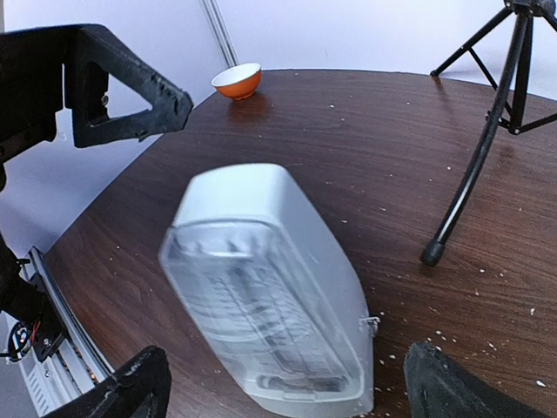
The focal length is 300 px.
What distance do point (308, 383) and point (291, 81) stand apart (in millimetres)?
624

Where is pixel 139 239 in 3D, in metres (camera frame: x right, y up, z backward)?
(-0.212, -0.048, -0.401)

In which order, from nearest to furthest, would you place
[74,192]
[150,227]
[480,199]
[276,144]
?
[480,199] → [150,227] → [276,144] → [74,192]

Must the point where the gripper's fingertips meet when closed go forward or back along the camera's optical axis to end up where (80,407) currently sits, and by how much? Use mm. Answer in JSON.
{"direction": "back", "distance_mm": 42}

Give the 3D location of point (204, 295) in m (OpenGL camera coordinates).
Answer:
(-0.026, -0.030, -0.095)

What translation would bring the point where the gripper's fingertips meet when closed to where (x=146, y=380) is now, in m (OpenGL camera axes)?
(-0.044, 0.000, 0.017)

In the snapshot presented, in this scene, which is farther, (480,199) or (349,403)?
(480,199)

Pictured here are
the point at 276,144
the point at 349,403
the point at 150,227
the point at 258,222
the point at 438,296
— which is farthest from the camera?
the point at 276,144

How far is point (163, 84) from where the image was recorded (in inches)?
4.39

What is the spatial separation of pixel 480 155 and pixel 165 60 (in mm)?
712

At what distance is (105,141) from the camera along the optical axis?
0.129 meters

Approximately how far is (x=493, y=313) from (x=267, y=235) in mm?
243

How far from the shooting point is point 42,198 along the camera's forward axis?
0.483m

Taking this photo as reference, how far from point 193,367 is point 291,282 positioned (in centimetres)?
22.0

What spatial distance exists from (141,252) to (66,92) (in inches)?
11.81

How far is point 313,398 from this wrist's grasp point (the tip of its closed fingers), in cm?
8.8

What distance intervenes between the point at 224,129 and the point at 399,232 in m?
0.396

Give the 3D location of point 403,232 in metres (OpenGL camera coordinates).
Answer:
(0.128, -0.028, -0.294)

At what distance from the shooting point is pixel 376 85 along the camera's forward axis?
531mm

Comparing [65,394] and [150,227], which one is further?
[150,227]

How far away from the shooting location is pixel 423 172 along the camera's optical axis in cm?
34.5

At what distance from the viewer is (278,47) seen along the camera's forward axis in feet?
2.272

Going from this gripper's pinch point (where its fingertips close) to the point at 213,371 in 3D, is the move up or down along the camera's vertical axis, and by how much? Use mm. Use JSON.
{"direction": "down", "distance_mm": 100}

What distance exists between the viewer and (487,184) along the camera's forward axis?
302mm

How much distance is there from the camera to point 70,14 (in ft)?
1.360

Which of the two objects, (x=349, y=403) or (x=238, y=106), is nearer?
(x=349, y=403)

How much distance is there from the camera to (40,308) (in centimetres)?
32.8
